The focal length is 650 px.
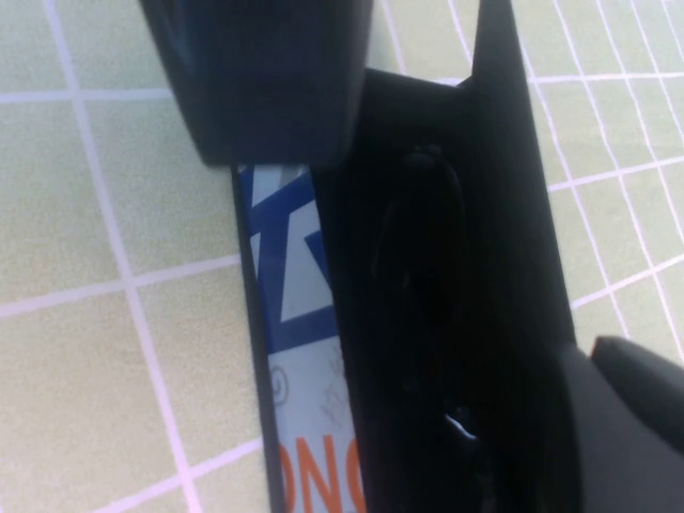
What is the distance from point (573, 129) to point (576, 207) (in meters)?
0.040

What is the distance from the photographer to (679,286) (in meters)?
0.298

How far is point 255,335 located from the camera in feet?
0.552

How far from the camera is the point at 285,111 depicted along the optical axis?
7.6cm

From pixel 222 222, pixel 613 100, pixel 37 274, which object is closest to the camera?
pixel 37 274

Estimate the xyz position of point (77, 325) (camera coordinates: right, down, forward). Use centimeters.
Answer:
(-5.8, 1.2, 14.4)

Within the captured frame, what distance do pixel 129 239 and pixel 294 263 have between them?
0.040 m

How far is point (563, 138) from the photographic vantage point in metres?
0.281

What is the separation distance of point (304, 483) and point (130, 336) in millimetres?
53

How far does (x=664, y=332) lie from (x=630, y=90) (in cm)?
12.9

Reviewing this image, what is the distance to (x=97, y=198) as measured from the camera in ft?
0.508

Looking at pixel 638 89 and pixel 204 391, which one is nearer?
pixel 204 391

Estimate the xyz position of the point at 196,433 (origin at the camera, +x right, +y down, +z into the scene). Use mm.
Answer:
(-34, 38, 153)

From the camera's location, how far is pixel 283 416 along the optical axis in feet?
0.521

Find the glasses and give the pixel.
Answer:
(412,288)

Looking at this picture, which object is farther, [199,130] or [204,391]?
[204,391]

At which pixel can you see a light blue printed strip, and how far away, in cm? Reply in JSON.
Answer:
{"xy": [294, 322], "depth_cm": 15.7}

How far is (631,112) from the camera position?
0.325 m

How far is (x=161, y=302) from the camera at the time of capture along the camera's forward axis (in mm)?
157

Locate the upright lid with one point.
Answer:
(509, 192)
